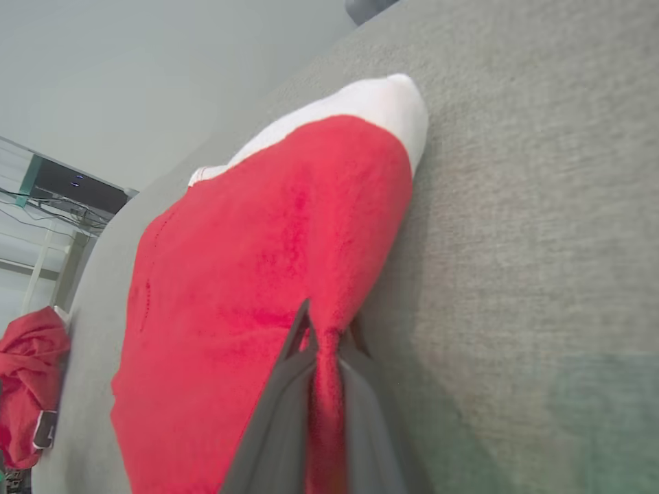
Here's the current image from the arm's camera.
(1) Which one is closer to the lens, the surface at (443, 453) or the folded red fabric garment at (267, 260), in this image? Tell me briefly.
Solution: The surface at (443, 453), by the look of it.
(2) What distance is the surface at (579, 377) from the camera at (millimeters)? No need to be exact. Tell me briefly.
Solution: 74 mm or so.
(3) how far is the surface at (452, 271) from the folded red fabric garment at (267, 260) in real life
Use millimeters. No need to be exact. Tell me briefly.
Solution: 60 mm or so.
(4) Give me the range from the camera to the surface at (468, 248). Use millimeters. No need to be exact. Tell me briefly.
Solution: About 104 mm.
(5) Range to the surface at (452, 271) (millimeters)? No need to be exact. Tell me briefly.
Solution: Roughly 105 mm from the viewpoint.
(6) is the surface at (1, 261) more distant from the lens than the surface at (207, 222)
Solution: Yep
